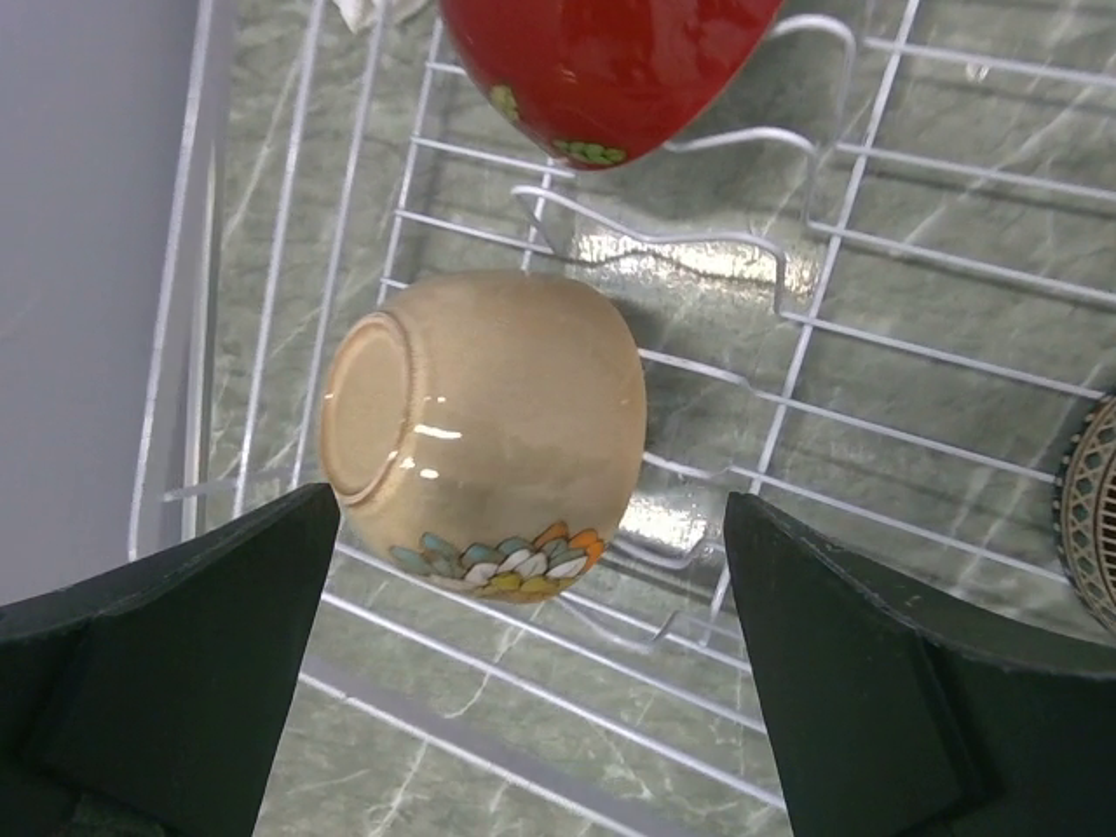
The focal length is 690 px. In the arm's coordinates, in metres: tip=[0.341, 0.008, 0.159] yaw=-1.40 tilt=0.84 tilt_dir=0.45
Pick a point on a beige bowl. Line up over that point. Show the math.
Beige bowl: pixel (489, 428)
Going straight down, the gripper lands at: (578, 475)
Offset right in the image ~ -0.022 m
Offset up in the image ~ 0.014 m
Image right, in the arm's axes = (cos(yaw), sin(yaw)) = (cos(-1.40), sin(-1.40)) = (0.170, -0.985)
Image up, in the arm's axes = (-sin(yaw), cos(yaw)) = (0.985, 0.170)
Move = offset right * image right + offset up * image up = -0.022 * (0.170, -0.985) + 0.014 * (0.985, 0.170) = (0.010, 0.024) m
New position = tip + move = (0.341, 0.008) + (0.010, 0.024) = (0.351, 0.032) m
Length of the move = sqrt(0.010**2 + 0.024**2) = 0.026 m
Lined up before the move (within 0.02 m)? 0.026 >= 0.02, so no
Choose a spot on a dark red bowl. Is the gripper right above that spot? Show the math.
Dark red bowl: pixel (600, 70)
Going straight down, the gripper lands at: (578, 475)
Offset right in the image ~ 0.005 m
Offset up in the image ~ 0.107 m
Image right, in the arm's axes = (cos(yaw), sin(yaw)) = (cos(-1.40), sin(-1.40)) = (0.170, -0.985)
Image up, in the arm's axes = (-sin(yaw), cos(yaw)) = (0.985, 0.170)
Move = offset right * image right + offset up * image up = 0.005 * (0.170, -0.985) + 0.107 * (0.985, 0.170) = (0.106, 0.013) m
New position = tip + move = (0.341, 0.008) + (0.106, 0.013) = (0.447, 0.021) m
Length of the move = sqrt(0.106**2 + 0.013**2) = 0.107 m
Lined up (within 0.02 m)? 0.107 >= 0.02, so no
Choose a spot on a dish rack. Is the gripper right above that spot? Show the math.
Dish rack: pixel (837, 227)
Going straight down, the gripper lands at: (578, 475)
Offset right in the image ~ 0.072 m
Offset up in the image ~ 0.082 m
Image right, in the arm's axes = (cos(yaw), sin(yaw)) = (cos(-1.40), sin(-1.40)) = (0.170, -0.985)
Image up, in the arm's axes = (-sin(yaw), cos(yaw)) = (0.985, 0.170)
Move = offset right * image right + offset up * image up = 0.072 * (0.170, -0.985) + 0.082 * (0.985, 0.170) = (0.093, -0.057) m
New position = tip + move = (0.341, 0.008) + (0.093, -0.057) = (0.434, -0.049) m
Length of the move = sqrt(0.093**2 + (-0.057)**2) = 0.109 m
Lined up (within 0.02 m)? 0.109 >= 0.02, so no
